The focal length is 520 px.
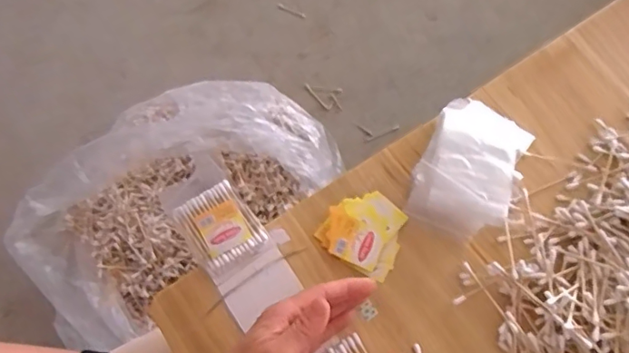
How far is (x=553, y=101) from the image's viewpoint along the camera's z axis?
0.51 metres

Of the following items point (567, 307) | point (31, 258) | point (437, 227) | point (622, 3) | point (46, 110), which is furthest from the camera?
point (46, 110)

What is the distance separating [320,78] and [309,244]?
0.69 meters

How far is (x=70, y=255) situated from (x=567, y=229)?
2.280 feet

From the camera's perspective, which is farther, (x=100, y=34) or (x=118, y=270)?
(x=100, y=34)

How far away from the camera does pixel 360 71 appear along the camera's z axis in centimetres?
110.2

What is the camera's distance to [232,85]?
3.238 feet

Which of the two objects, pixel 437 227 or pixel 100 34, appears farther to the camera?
pixel 100 34

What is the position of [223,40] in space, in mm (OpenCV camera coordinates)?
(-190, -285, 1097)

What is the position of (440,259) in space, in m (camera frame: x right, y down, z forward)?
(0.109, 0.071, 0.450)

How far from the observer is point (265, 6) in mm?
1138

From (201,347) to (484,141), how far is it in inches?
11.56

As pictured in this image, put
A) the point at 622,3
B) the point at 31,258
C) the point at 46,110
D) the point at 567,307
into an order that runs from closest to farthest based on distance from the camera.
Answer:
the point at 567,307 → the point at 622,3 → the point at 31,258 → the point at 46,110

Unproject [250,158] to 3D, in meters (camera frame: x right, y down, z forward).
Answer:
(-0.105, -0.030, 0.863)

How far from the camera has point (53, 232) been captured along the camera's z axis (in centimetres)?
85.1

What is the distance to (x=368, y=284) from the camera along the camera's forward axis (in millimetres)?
408

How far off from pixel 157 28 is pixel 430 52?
57.9cm

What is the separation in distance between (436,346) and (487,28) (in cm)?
88.5

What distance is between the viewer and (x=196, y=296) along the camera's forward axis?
0.44 meters

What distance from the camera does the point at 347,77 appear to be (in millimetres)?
1098

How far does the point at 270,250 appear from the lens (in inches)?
17.84

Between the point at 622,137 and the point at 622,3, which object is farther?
the point at 622,3

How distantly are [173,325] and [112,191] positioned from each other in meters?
0.49
